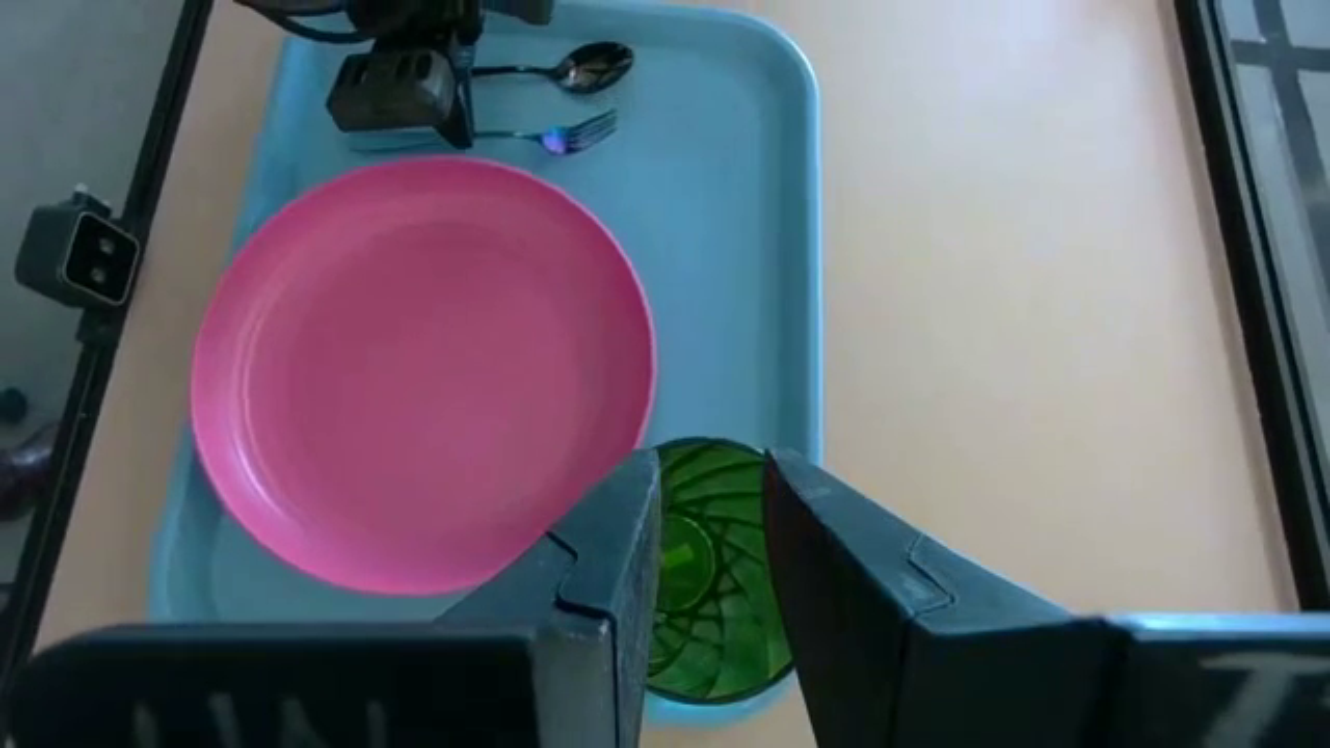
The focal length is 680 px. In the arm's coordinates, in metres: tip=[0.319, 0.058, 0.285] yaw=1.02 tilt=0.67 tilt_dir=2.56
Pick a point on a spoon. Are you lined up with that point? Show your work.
Spoon: at (589, 71)
Spot straight below the gripper: (664, 560)
Gap right in the image ≈ -0.054 m
Gap up in the image ≈ 0.319 m
Image right, in the arm's axes = (cos(yaw), sin(yaw)) = (cos(1.02), sin(1.02)) = (0.523, 0.852)
Image up, in the arm's axes = (-sin(yaw), cos(yaw)) = (-0.852, 0.523)
Move = gap right × image right + gap up × image up = -0.054 × (0.523, 0.852) + 0.319 × (-0.852, 0.523) = (-0.300, 0.121) m
New position = tip + move = (0.319, 0.058) + (-0.300, 0.121) = (0.019, 0.179) m
Distance to move = √((-0.300)² + 0.121²) = 0.323 m
Lined up (within 0.02 m)? 0.323 ≥ 0.02, so no
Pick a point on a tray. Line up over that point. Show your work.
Tray: at (699, 185)
Spot straight below the gripper: (664, 560)
Gap right in the image ≈ 0.021 m
Gap up in the image ≈ 0.241 m
Image right, in the arm's axes = (cos(yaw), sin(yaw)) = (cos(1.02), sin(1.02)) = (0.523, 0.852)
Image up, in the arm's axes = (-sin(yaw), cos(yaw)) = (-0.852, 0.523)
Move = gap right × image right + gap up × image up = 0.021 × (0.523, 0.852) + 0.241 × (-0.852, 0.523) = (-0.194, 0.144) m
New position = tip + move = (0.319, 0.058) + (-0.194, 0.144) = (0.125, 0.202) m
Distance to move = √((-0.194)² + 0.144²) = 0.242 m
Lined up before the move (within 0.02 m)? 0.242 ≥ 0.02, so no
